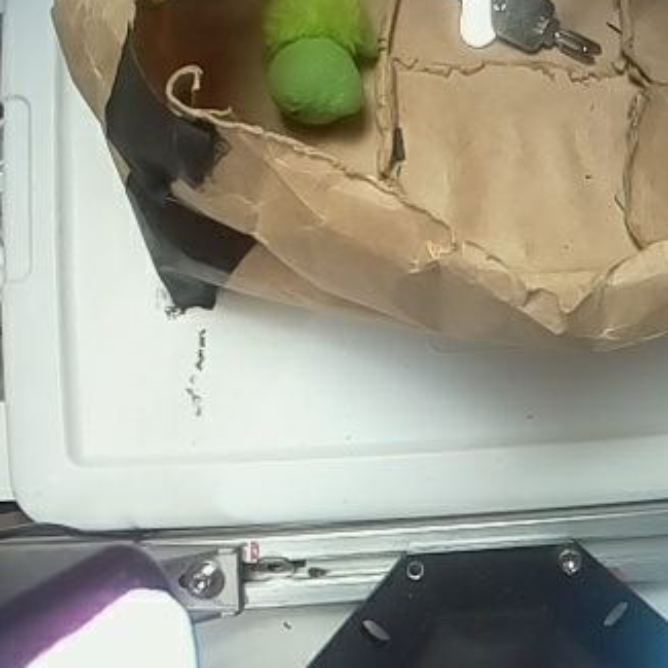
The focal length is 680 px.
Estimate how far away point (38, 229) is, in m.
0.29
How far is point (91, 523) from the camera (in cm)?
28.5
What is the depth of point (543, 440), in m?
0.28
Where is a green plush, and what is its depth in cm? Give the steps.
Location: (315, 19)
Edge pixels: (265, 48), (375, 38)
Span in pixels = √((375 − 265)² + (48 − 38)²) = 110 px
Real span ≈ 4.5 cm
Depth = focal length × real span / span in pixels = 680 × 4.5 / 110 = 27.8 cm
